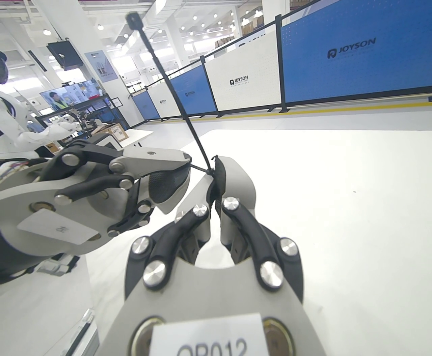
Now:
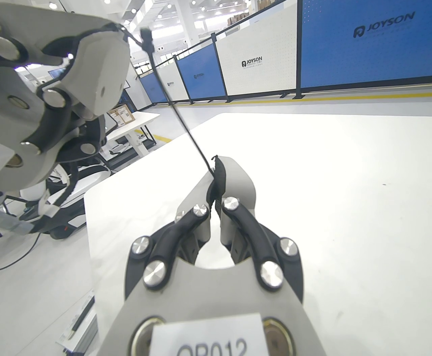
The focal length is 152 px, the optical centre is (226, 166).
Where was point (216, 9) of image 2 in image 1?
[204, 33]
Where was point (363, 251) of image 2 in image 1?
[341, 249]
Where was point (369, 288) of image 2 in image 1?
[346, 281]
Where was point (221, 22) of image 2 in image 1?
[209, 45]
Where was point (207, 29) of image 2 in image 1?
[196, 51]
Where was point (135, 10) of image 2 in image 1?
[127, 35]
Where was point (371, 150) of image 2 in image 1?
[344, 160]
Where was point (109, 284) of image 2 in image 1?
[110, 302]
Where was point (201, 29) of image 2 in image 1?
[191, 51]
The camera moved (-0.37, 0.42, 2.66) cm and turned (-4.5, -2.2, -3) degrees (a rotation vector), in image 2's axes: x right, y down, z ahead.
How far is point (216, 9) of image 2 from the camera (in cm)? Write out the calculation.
Match in image 1: (204, 33)
Lens distortion: small
Without the rotation = (204, 33) rotated by (4.5, 2.2, 3) degrees = (216, 10)
Parallax in y = 10 - 9 = 1 px, too small to triangulate
Depth by eye: about 405.5 cm
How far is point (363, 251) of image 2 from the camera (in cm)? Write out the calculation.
Match in image 1: (341, 249)
Lens distortion: small
Without the rotation = (341, 249) rotated by (4.5, 2.2, 3) degrees = (341, 242)
Parallax in x = 341 - 363 = -22 px
Pixels from centre = 341 - 226 = 115 px
Depth = (focal length * move right - pixels from centre * move ahead) / parallax = (152 * (-0.37) - 115 * 2.66) / (-22) = (-56.24 - 305.9) / (-22) = -362.14 / (-22) = 16.5 cm
